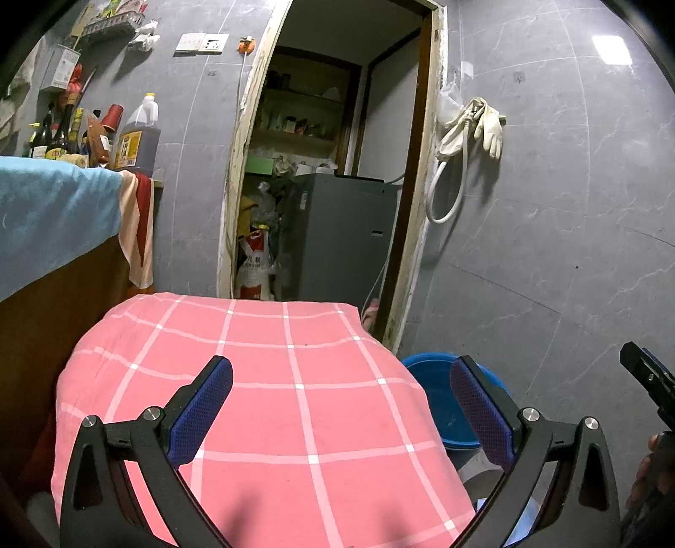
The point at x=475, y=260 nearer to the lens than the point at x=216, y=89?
no
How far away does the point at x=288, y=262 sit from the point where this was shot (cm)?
147
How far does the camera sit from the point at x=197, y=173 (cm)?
65
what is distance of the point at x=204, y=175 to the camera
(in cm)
66
